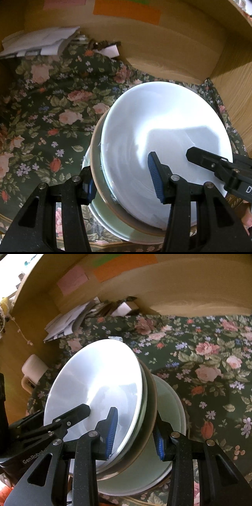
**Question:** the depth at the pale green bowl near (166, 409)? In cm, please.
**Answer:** 13.8 centimeters

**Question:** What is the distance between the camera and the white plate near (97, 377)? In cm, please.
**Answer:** 16.6 centimeters

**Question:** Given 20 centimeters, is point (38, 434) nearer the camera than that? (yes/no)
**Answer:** Yes

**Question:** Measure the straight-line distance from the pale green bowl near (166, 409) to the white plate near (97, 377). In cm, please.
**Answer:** 10.2 centimeters

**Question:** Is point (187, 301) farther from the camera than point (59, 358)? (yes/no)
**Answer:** No

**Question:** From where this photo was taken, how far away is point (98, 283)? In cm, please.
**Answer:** 30.8 centimeters

